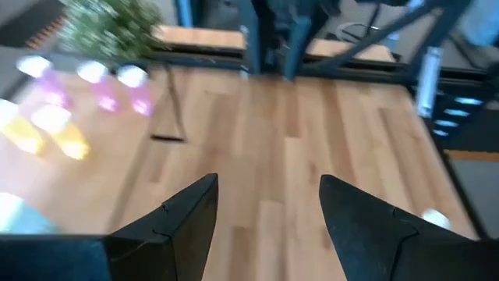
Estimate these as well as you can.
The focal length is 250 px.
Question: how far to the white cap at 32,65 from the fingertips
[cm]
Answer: about 35 centimetres

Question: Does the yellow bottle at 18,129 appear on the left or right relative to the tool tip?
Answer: left

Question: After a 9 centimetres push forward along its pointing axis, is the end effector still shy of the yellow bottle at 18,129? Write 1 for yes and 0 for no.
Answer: 1

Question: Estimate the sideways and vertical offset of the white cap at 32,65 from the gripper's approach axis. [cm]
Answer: left 27 centimetres, up 4 centimetres

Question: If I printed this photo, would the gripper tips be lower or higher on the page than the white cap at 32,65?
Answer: lower

